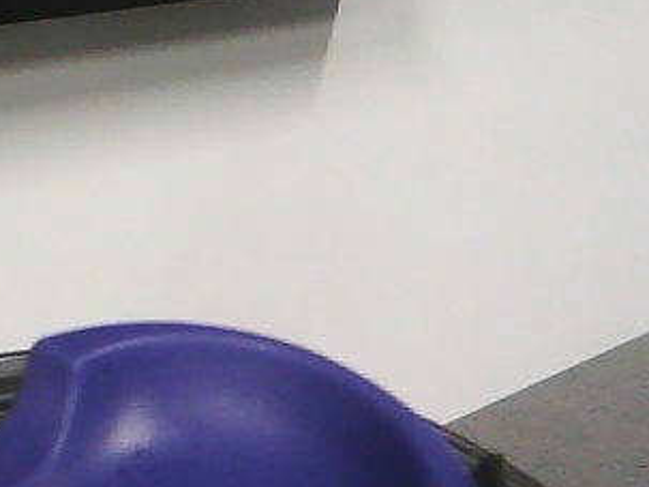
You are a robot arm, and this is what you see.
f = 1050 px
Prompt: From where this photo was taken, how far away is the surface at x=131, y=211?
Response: About 0.502 metres.

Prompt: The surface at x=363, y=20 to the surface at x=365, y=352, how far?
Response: About 0.194 metres.

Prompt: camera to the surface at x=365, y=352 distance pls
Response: About 0.633 metres.

